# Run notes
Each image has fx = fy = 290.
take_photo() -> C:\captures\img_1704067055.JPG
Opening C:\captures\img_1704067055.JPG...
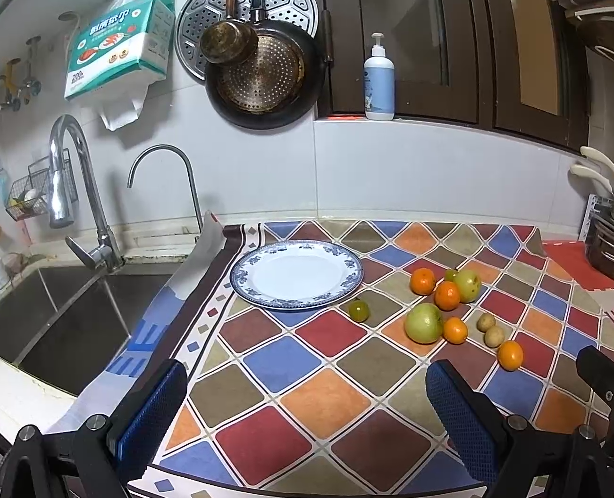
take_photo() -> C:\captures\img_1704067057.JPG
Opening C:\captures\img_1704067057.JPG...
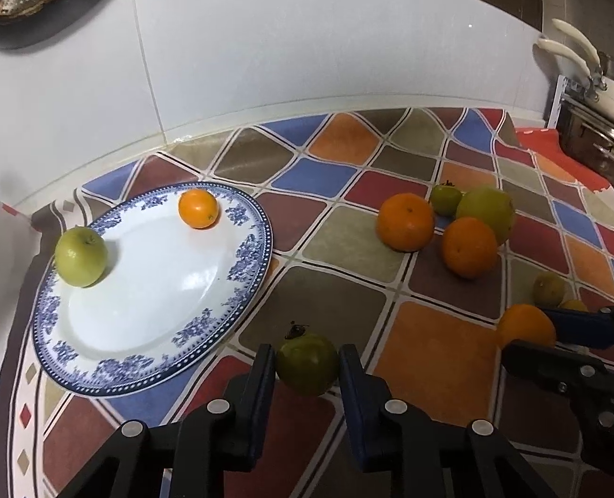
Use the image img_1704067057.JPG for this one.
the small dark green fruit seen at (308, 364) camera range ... 11 cm.
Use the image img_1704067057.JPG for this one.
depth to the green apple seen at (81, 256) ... 17 cm.
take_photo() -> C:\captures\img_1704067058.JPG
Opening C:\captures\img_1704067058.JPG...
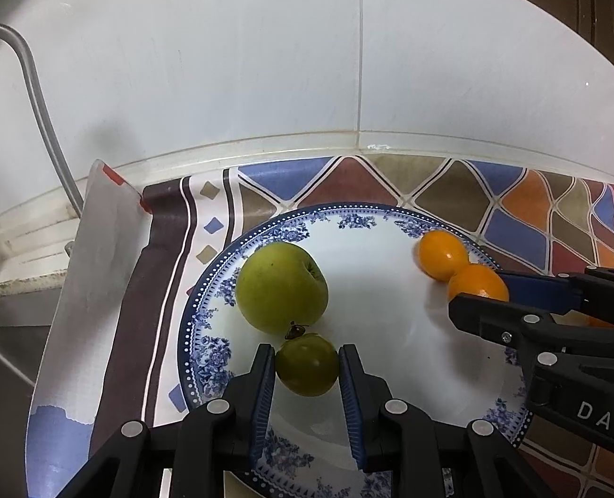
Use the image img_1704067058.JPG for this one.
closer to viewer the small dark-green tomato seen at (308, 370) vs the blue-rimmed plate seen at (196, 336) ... The small dark-green tomato.
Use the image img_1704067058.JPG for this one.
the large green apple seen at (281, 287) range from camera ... 14 cm.
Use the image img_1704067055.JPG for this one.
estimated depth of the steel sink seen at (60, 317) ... 43 cm.
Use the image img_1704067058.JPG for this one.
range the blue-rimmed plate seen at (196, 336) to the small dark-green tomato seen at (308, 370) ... 7 cm.
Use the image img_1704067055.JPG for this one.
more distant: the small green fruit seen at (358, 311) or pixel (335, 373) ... The small green fruit seen at (358, 311).
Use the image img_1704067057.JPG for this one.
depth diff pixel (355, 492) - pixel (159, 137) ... -19 cm.
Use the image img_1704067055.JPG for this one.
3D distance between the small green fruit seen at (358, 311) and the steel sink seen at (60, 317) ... 59 cm.
